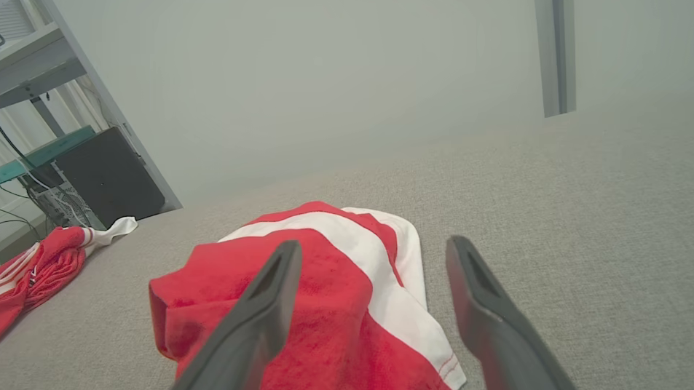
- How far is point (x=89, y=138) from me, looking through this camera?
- 162.5 centimetres.
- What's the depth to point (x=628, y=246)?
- 22.6 centimetres.
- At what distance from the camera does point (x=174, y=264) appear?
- 41.4 centimetres.
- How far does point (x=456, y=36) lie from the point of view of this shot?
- 70.1 centimetres.
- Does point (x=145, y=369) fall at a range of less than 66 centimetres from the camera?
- Yes.
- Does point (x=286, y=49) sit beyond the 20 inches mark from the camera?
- Yes.
